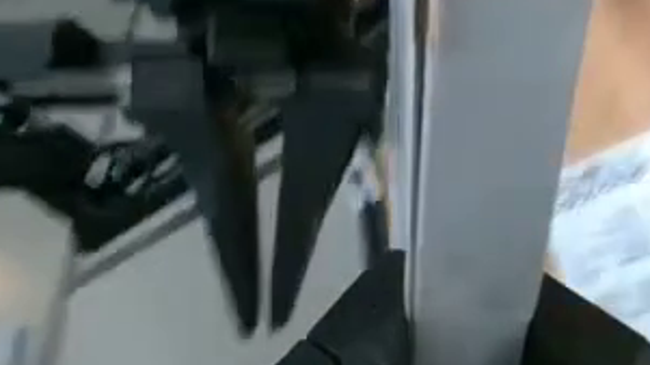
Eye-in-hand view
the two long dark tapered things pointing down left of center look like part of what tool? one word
gripper
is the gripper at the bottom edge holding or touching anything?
Yes, it looks to be holding a long, smooth, light grey bar or box upright between its black fingers.
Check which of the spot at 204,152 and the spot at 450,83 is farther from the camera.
the spot at 204,152
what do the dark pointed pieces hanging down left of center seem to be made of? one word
plastic
